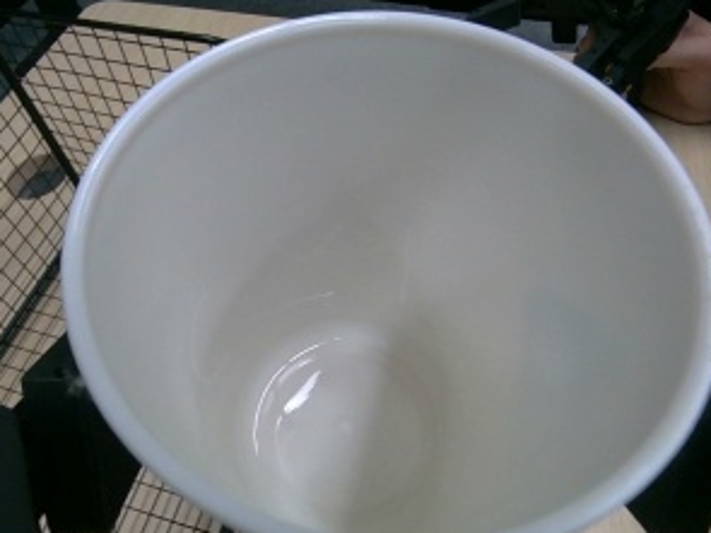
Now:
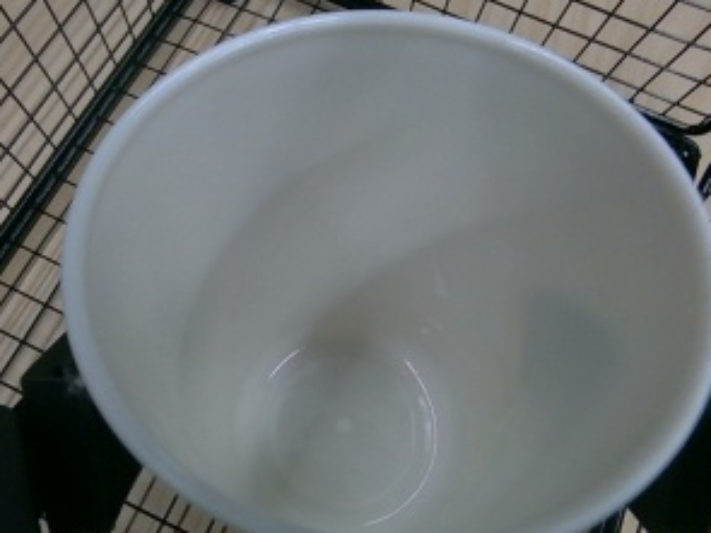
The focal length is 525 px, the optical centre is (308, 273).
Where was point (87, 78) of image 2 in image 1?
[22, 290]
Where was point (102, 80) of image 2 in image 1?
[32, 289]
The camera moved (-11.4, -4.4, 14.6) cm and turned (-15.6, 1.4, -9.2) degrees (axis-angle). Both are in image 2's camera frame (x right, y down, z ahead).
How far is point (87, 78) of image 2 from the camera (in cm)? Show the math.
Match in image 1: (22, 290)
Lens distortion: small
Corrected for the turn = (22, 290) rotated by (15.6, -1.4, 9.2) degrees = (6, 94)
Shift in x = 6 - 87 = -81 px
Pixels from centre = 6 - 308 = -302 px
Depth = (focal length * move right - pixels from centre * move ahead) / shift = (525 * (-11.4) - (-302) * 14.6) / (-81) = (-5985 - (-4409.2)) / (-81) = -1575.8 / (-81) = 19.5 cm
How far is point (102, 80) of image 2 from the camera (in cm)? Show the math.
Match in image 1: (32, 289)
Lens distortion: small
Corrected for the turn = (32, 289) rotated by (15.6, -1.4, 9.2) degrees = (16, 95)
Shift in x = 16 - 102 = -86 px
Pixels from centre = 16 - 308 = -292 px
Depth = (focal length * move right - pixels from centre * move ahead) / shift = (525 * (-11.4) - (-292) * 14.6) / (-86) = (-5985 - (-4263.2)) / (-86) = -1721.8 / (-86) = 20.0 cm
